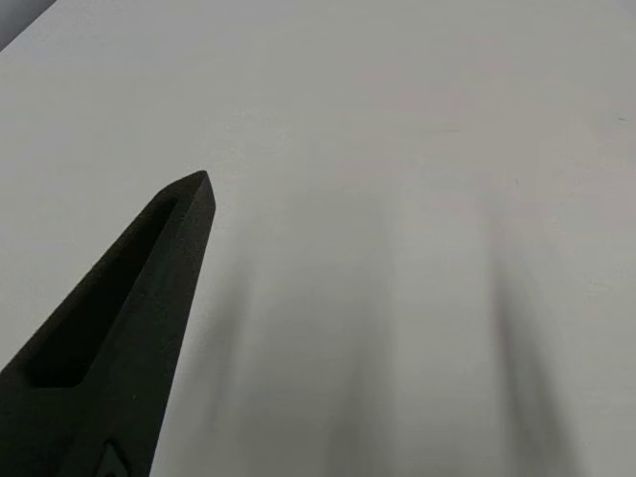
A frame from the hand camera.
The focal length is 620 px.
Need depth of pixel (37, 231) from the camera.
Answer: 28.6 centimeters
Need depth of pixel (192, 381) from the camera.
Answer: 22.1 centimeters
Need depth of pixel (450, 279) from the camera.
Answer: 24.5 centimeters
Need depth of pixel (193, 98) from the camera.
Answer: 36.1 centimeters
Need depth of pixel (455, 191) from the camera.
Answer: 28.6 centimeters
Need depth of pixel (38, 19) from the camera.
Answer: 45.0 centimeters
